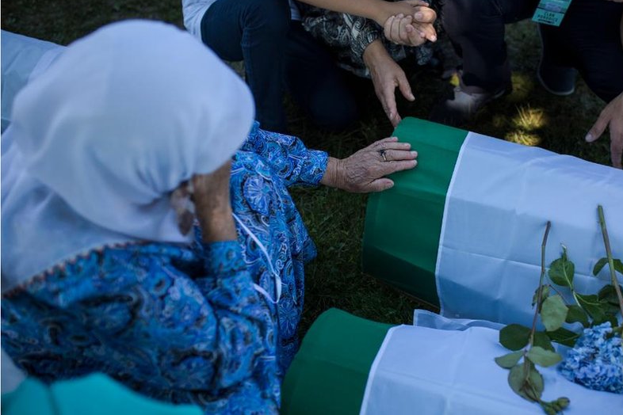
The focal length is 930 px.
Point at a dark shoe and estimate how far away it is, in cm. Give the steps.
Location: (463, 105)
Edge pixels: (429, 118), (512, 87)
Apparent span = √((512 − 429)² + (118 − 87)²) = 89 px
Real span ≈ 18.0 cm
Depth = focal length × real span ÷ apparent span = 930 × 18.0 ÷ 89 = 188.1 cm
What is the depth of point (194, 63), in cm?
107.5
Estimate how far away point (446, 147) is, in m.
1.500
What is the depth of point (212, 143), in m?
1.102
